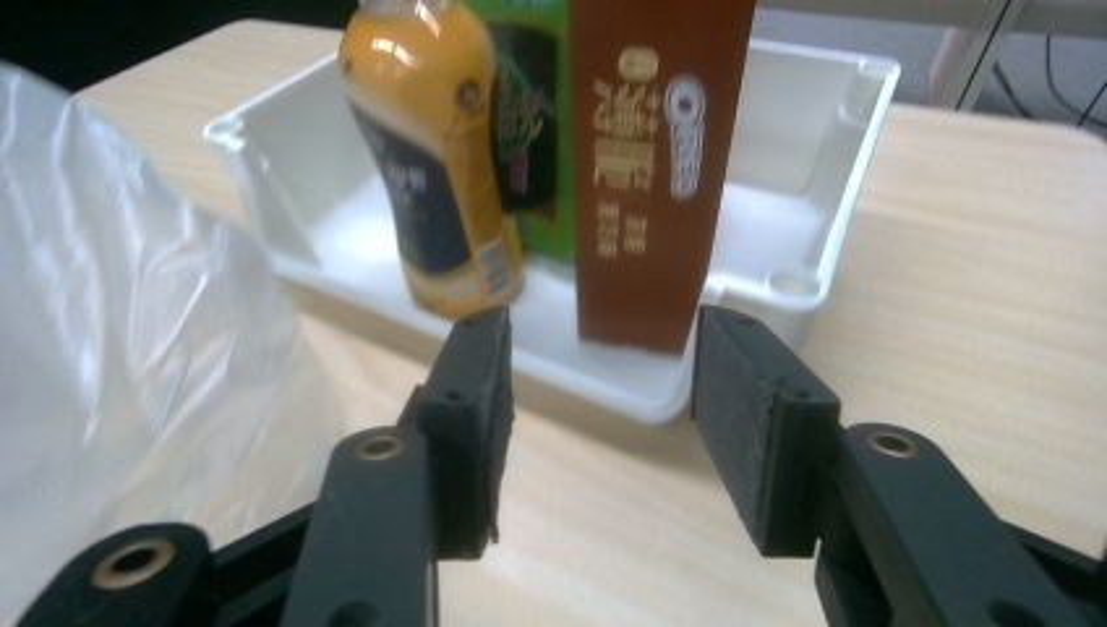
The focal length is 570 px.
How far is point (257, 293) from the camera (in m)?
0.167
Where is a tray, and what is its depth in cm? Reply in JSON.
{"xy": [815, 92], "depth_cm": 29.9}
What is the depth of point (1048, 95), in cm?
153.6
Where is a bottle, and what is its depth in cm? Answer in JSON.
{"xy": [416, 58], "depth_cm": 19.7}
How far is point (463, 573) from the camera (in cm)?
20.5
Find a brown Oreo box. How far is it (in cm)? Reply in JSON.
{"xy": [656, 50], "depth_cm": 17.0}
